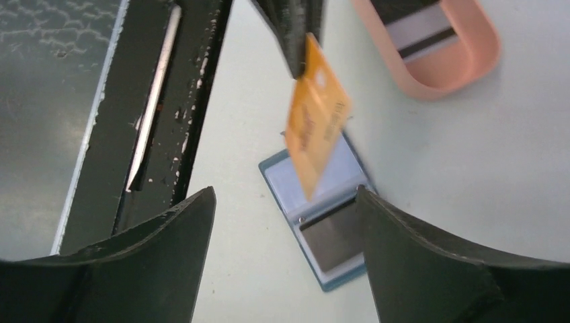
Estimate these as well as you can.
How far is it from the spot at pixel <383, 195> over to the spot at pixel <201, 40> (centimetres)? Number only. 28.4
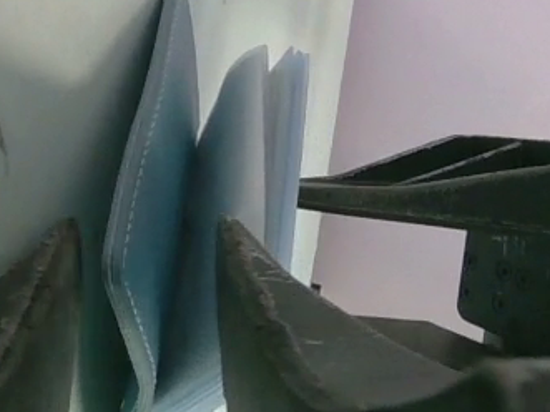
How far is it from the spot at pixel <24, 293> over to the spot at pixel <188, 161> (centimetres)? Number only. 9.5
